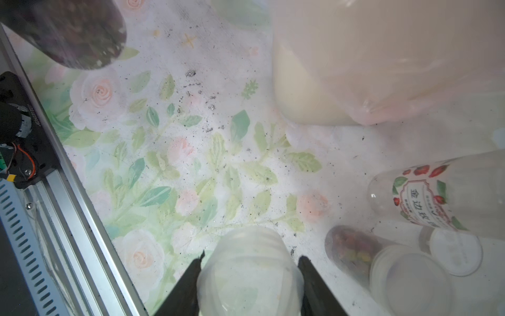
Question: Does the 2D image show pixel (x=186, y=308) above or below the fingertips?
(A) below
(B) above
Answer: A

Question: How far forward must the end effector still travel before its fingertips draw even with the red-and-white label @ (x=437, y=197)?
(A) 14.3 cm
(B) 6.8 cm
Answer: B

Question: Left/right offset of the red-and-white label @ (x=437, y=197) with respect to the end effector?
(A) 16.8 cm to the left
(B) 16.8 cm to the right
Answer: B

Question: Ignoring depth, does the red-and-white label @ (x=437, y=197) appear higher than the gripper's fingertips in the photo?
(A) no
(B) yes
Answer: B

